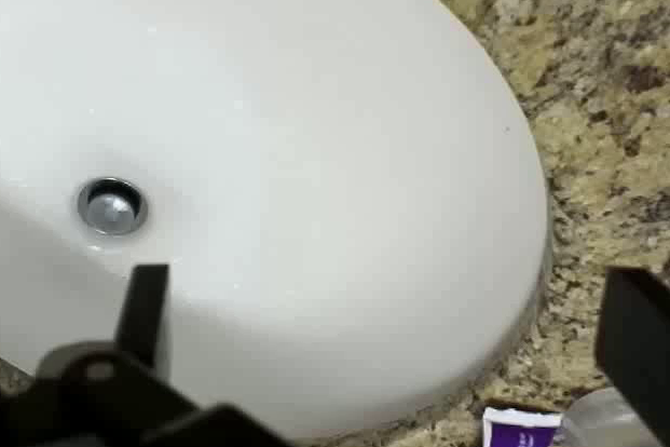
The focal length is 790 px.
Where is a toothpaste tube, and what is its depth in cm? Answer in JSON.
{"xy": [518, 431], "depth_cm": 49.6}
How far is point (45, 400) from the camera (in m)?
0.116
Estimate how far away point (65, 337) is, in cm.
51.6
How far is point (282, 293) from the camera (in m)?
0.501
